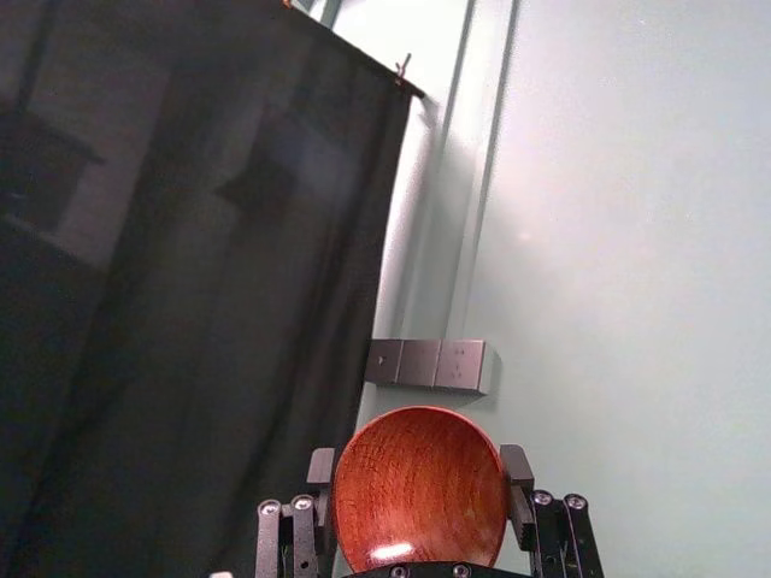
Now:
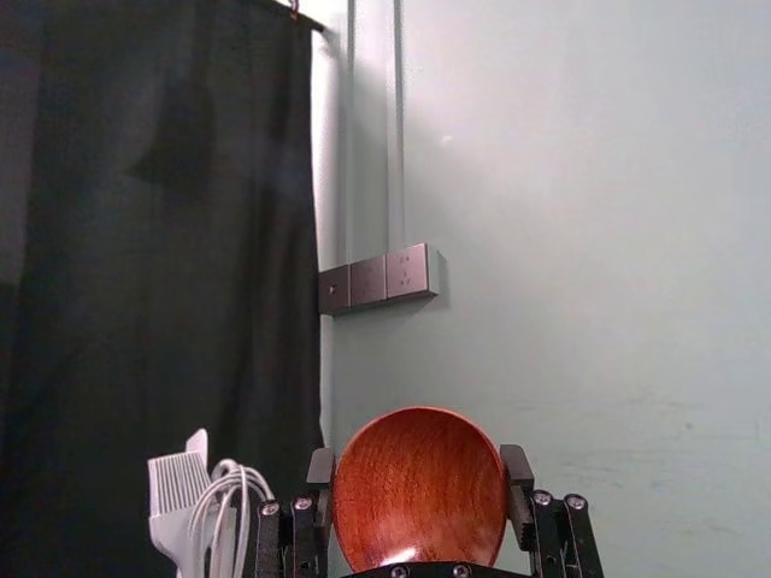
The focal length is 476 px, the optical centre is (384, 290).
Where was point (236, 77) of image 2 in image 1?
[332, 134]
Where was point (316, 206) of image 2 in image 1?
[382, 270]
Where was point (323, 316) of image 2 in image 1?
[367, 383]
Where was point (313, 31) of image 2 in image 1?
[414, 97]
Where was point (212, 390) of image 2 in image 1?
[246, 438]
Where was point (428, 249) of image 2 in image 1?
[485, 348]
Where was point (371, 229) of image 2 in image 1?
[432, 307]
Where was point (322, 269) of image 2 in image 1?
[375, 336]
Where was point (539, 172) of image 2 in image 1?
[615, 298]
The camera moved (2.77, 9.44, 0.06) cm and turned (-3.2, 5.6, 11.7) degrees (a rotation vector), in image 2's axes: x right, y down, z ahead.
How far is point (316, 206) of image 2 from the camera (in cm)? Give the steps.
In image 1: (382, 270)
Lens distortion: small
With the camera's turn undone = (382, 270) rotated by (3.2, -5.6, -11.7) degrees = (329, 249)
Parallax in y = 249 − 206 = 43 px
Pixels from centre = 249 − 290 = -41 px
Depth = (focal length × move down − pixels from centre × move ahead) ÷ parallax = (476 × 9.44 − (-41) × 0.06) ÷ 43 = (4493.44 − (-2.46)) ÷ 43 = 4495.9 ÷ 43 = 104.6 cm
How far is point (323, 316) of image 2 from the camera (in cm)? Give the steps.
In image 1: (367, 383)
Lens distortion: small
With the camera's turn undone = (367, 383) rotated by (3.2, -5.6, -11.7) degrees = (337, 363)
Parallax in y = 363 − 316 = 47 px
Pixels from centre = 363 − 290 = 73 px
Depth = (focal length × move down − pixels from centre × move ahead) ÷ parallax = (476 × 9.44 − 73 × 0.06) ÷ 47 = (4493.44 − 4.38) ÷ 47 = 4489.06 ÷ 47 = 95.5 cm
